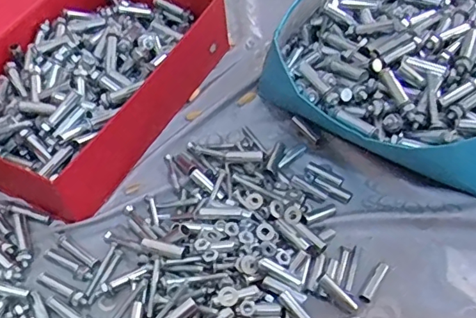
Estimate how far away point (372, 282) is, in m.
0.441
